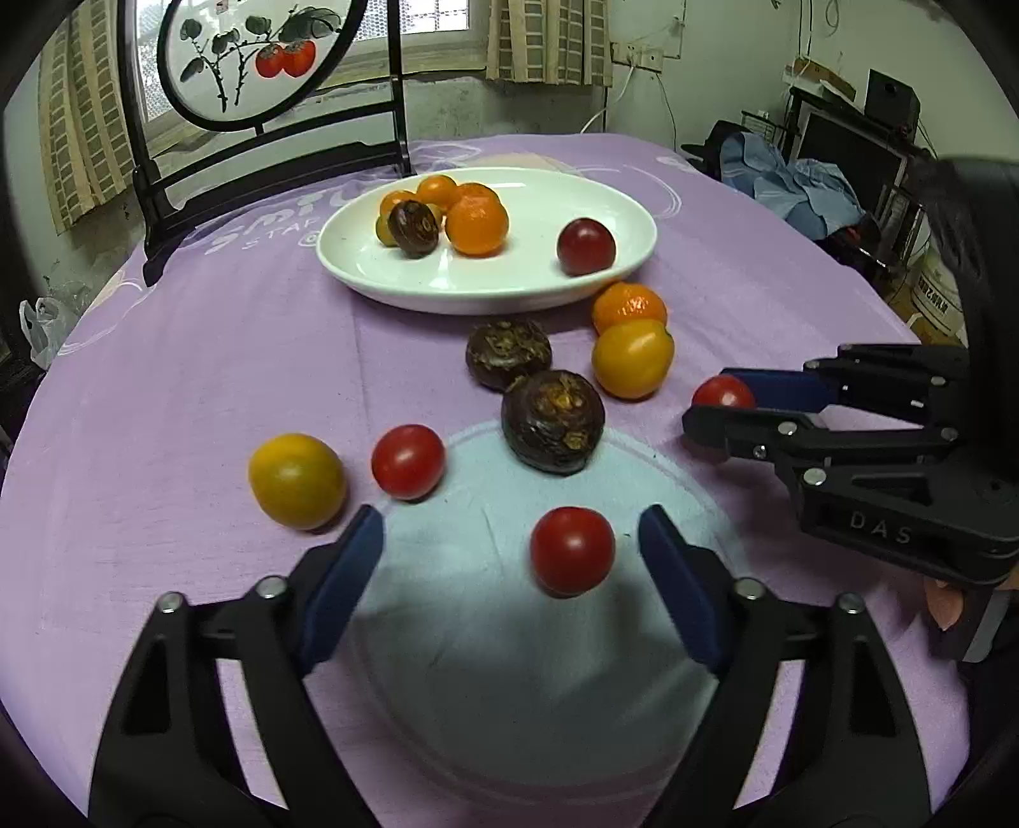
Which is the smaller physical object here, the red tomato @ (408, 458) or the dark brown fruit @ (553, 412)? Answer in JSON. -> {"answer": "red tomato"}
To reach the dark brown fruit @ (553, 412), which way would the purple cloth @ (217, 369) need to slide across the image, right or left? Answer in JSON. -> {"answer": "right"}
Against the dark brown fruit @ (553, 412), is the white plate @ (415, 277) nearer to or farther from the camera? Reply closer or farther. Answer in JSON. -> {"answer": "farther"}
